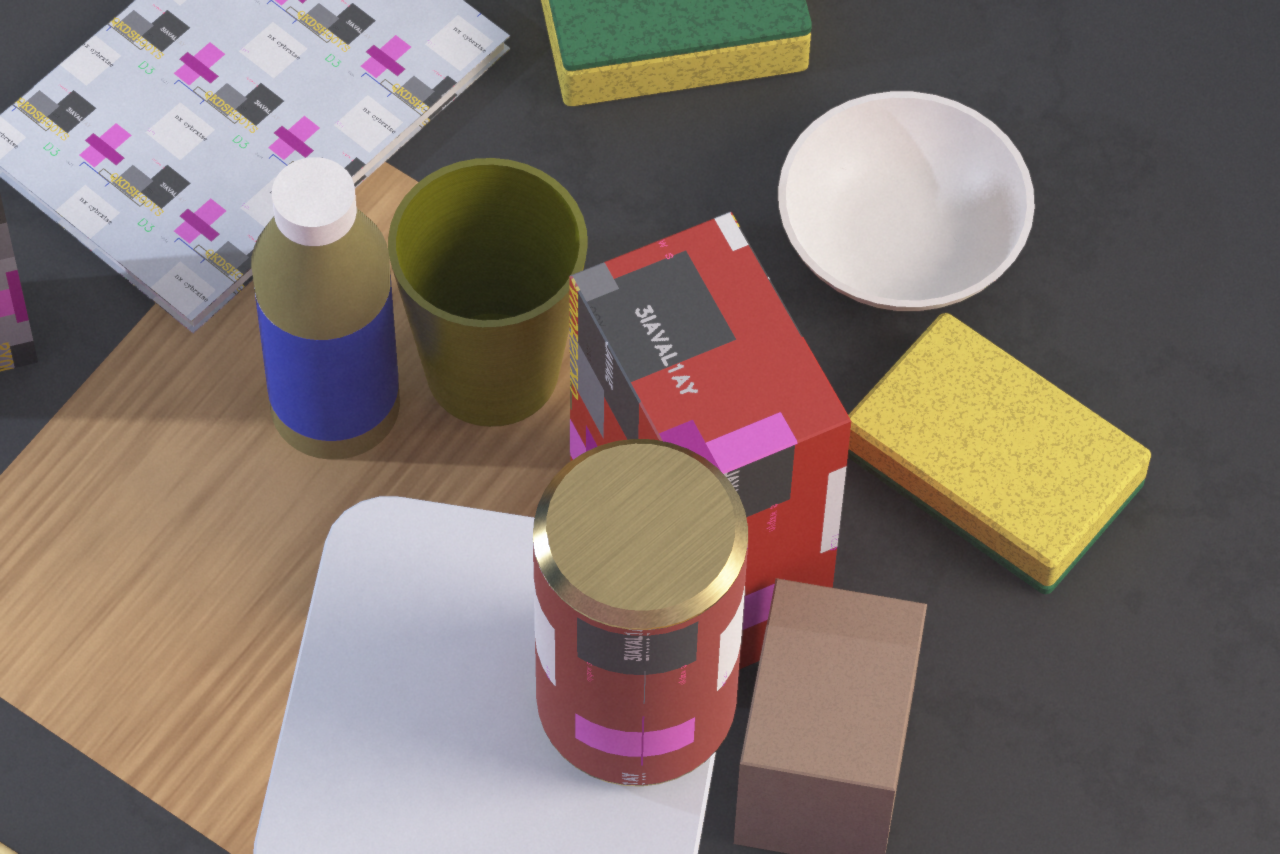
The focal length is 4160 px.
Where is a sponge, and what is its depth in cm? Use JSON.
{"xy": [996, 453], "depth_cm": 160.1}
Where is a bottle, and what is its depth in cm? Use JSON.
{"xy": [325, 315], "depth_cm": 153.1}
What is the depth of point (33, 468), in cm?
162.1
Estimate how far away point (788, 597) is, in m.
1.52
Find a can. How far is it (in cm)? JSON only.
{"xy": [638, 610], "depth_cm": 125.6}
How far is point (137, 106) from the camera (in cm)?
169.4
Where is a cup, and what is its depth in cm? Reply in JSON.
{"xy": [488, 270], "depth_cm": 163.2}
